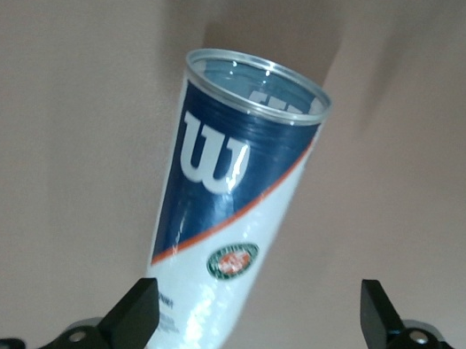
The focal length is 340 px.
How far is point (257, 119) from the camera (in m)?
0.140
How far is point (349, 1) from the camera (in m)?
0.185
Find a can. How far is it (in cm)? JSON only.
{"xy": [252, 116], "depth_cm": 13.9}
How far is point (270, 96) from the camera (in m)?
0.192
